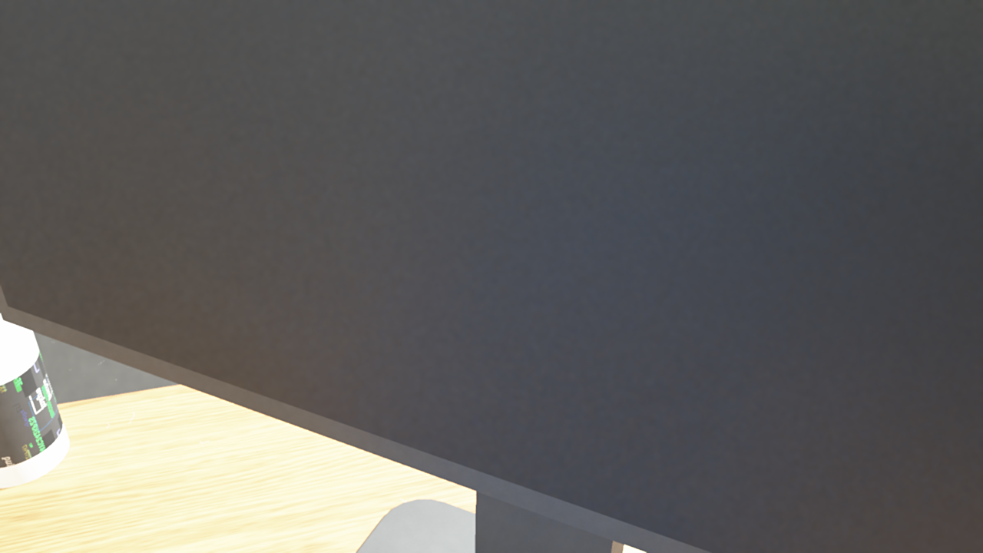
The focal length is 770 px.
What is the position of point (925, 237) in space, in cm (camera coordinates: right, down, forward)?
(10.0, -0.9, 17.7)

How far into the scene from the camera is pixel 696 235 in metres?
0.201

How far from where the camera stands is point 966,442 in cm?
19.5

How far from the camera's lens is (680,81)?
18.5 centimetres

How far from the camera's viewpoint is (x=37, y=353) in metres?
0.443

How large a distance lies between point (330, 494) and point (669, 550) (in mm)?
248

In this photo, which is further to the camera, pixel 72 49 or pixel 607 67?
pixel 72 49

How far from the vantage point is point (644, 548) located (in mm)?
261

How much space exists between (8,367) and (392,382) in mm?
270

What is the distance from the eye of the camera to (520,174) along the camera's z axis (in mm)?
215

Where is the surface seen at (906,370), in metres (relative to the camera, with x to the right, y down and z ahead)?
(0.104, 0.024, 0.193)

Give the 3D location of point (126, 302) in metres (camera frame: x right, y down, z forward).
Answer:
(-0.152, 0.011, 0.323)

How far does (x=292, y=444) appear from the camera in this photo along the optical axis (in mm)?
484

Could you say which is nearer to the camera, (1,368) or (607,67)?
(607,67)

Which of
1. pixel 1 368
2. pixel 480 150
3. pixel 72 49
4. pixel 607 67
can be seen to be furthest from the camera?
pixel 1 368

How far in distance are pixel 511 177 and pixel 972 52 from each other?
0.111 meters

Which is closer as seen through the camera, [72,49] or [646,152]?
[646,152]

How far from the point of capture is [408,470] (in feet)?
1.531

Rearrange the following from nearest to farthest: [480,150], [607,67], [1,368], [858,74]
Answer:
[858,74] → [607,67] → [480,150] → [1,368]

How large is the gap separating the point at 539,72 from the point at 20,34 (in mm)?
199

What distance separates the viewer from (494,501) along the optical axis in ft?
0.972

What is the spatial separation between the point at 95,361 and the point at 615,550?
162.7 cm

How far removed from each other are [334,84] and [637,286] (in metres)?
0.106
